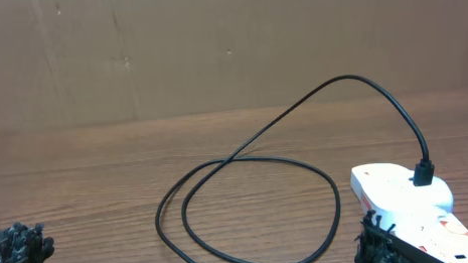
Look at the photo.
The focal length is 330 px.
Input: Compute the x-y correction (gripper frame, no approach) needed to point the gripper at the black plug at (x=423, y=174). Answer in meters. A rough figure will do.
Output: 0.19 right, then 0.09 down
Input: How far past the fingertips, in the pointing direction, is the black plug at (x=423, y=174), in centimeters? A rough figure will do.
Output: 17
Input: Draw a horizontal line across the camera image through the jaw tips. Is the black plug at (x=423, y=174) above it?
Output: yes
